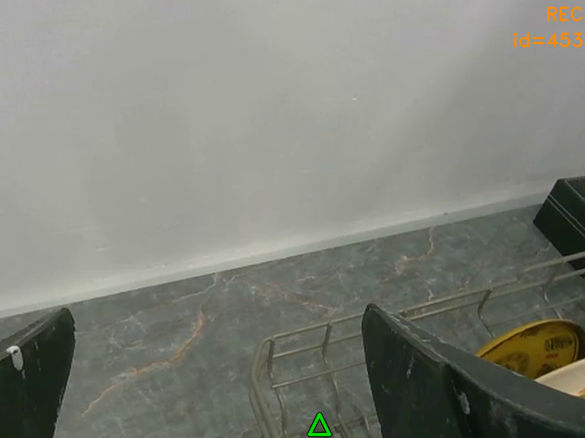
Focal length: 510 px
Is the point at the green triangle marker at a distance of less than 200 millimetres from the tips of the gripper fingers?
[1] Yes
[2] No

2

